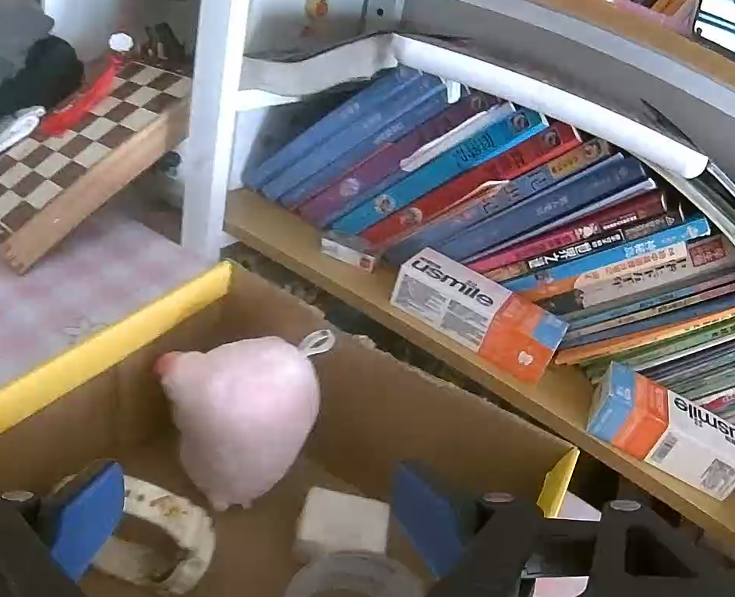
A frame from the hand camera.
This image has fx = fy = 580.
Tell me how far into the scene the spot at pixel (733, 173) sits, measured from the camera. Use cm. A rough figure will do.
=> Around 47 cm
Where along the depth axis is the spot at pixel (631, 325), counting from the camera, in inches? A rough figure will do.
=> Around 18 in
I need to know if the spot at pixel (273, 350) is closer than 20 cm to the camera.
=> Nope
